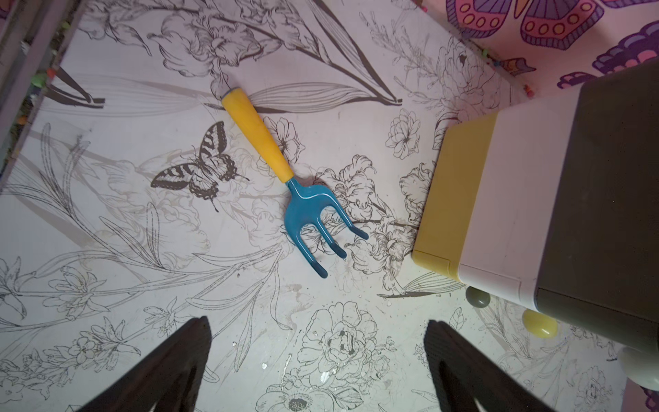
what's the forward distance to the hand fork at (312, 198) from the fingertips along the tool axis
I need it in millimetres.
184
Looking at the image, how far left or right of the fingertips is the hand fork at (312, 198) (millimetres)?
left by 8
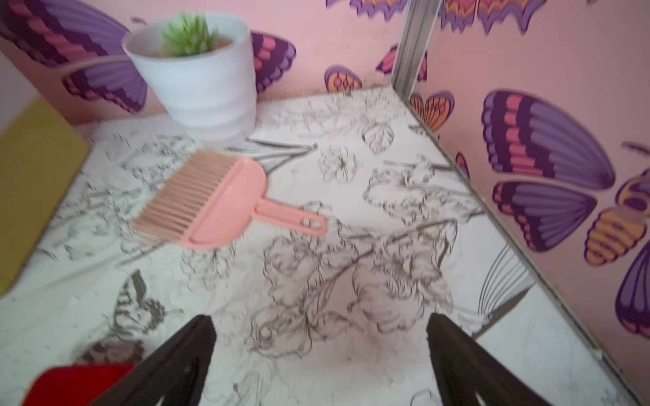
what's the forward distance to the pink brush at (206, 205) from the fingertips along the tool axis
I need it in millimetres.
153
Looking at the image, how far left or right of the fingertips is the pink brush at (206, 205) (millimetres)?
left by 123
